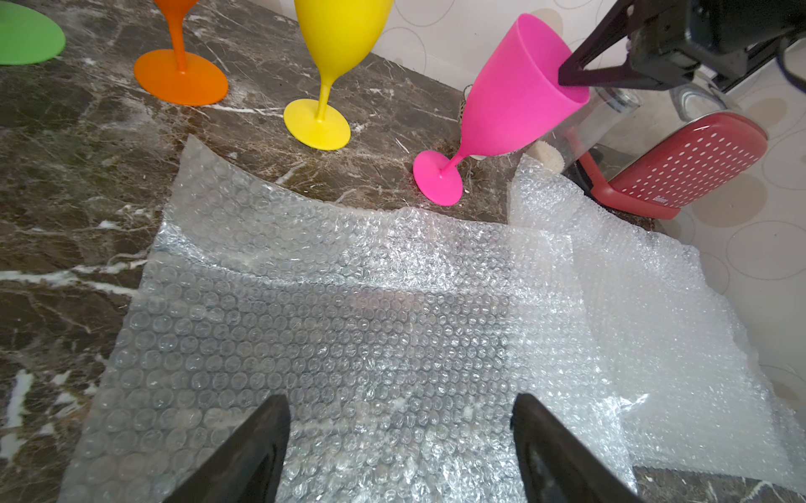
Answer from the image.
**Which direction, left or right, aligns the end effector with the bubble wrap at (349, 326)?
[1] right
[2] left**
[2]

**How far forward of the tool tip is the bubble wrap at (349, 326), along the tool axis?
[1] 24 centimeters
[2] 3 centimeters
[3] 6 centimeters
[4] 12 centimeters**
[4]

